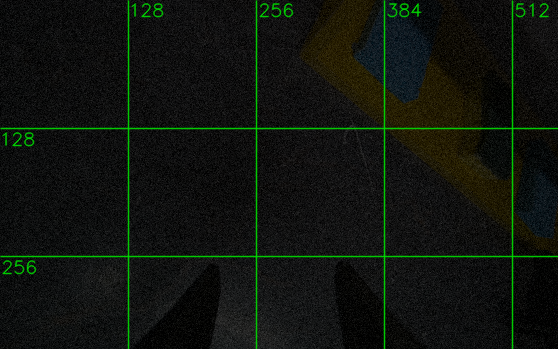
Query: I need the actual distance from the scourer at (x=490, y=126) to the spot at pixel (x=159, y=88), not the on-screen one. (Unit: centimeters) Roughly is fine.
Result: 34
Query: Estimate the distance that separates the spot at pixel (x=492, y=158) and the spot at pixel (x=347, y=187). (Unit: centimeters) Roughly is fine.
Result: 19
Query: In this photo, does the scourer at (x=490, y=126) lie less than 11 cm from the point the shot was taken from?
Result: No
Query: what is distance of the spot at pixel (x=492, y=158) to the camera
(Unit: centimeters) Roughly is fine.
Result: 22
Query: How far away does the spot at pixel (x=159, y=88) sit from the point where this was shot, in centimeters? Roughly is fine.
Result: 13
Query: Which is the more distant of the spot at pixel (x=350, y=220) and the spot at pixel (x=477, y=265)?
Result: spot at pixel (x=477, y=265)
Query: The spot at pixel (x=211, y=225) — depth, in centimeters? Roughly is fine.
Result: 14
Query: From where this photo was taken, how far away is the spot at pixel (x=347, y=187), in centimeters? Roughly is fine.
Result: 19
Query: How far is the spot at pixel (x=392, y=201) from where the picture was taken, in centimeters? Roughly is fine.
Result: 21
